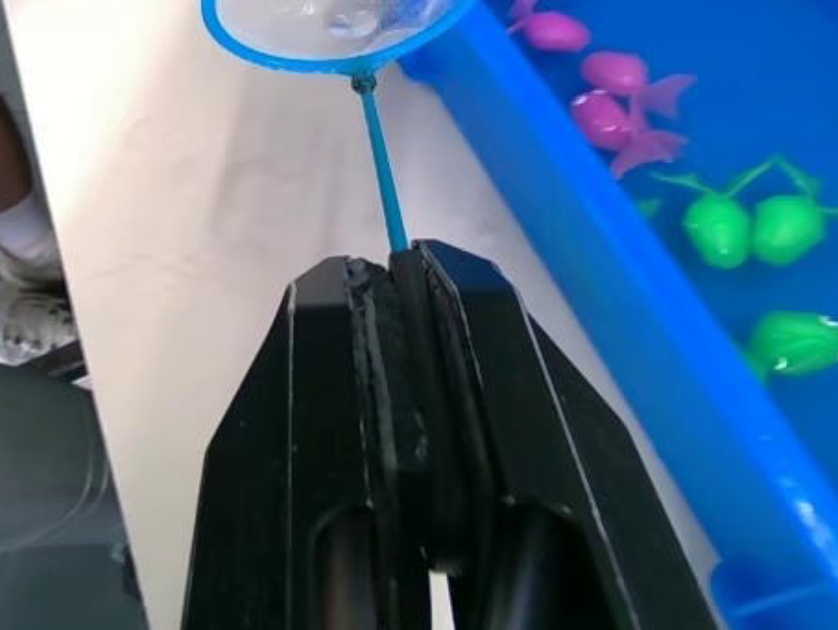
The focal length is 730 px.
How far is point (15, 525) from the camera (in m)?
0.39
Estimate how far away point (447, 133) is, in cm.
27.4
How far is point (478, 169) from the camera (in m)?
0.26
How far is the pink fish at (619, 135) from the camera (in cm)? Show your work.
Physical span ≈ 3.4 cm
Opposite edges: (572, 100), (655, 161)
Apparent span = √((655 - 572)² + (161 - 100)²) = 103 px
Distance = focal length · physical span / apparent span = 730 · 3.4 / 103 = 24.1 cm
